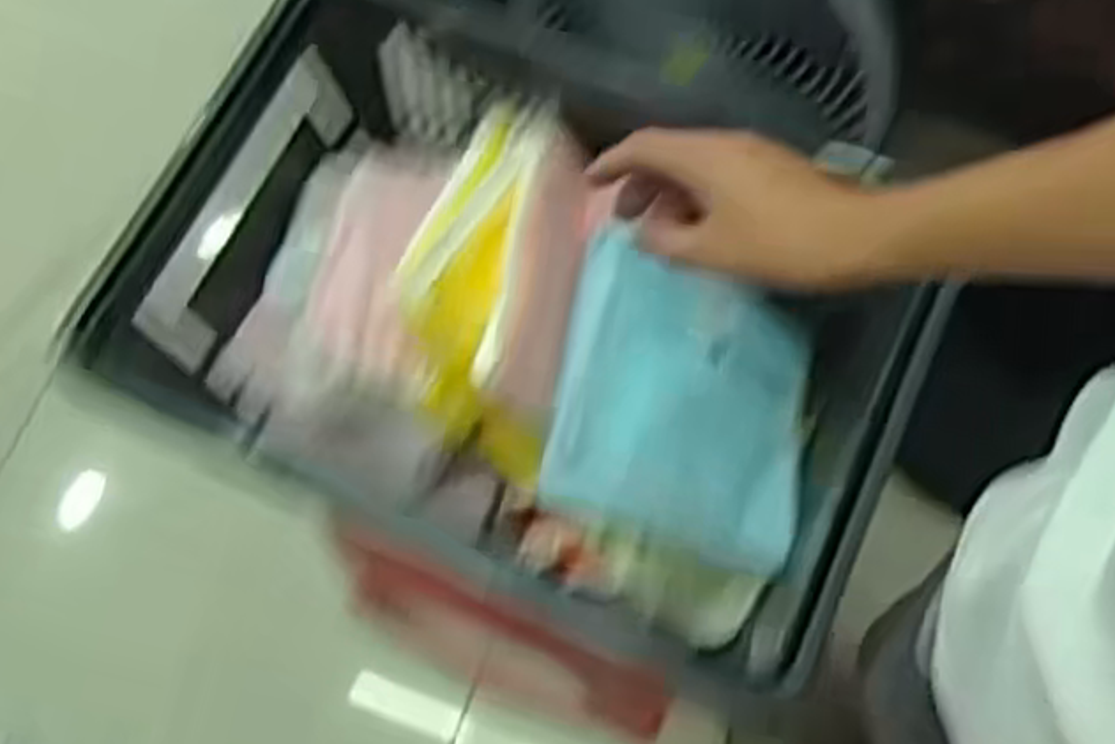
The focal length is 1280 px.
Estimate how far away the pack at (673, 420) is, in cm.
81.5
